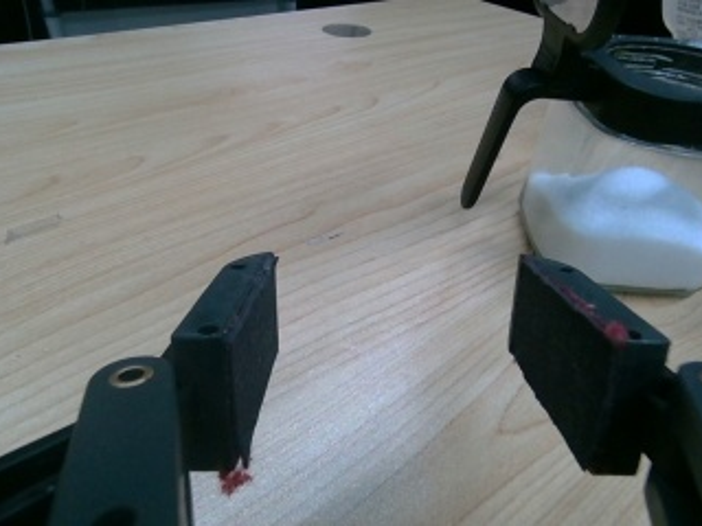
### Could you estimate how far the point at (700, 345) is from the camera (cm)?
roughly 17.7 cm

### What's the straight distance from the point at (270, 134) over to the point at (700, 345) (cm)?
roughly 23.7 cm

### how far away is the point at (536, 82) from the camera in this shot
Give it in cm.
roughly 16.9 cm

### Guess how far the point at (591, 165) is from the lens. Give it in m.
roughly 0.173 m

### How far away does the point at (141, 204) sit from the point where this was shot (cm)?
roughly 22.4 cm

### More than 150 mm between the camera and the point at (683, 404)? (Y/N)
N

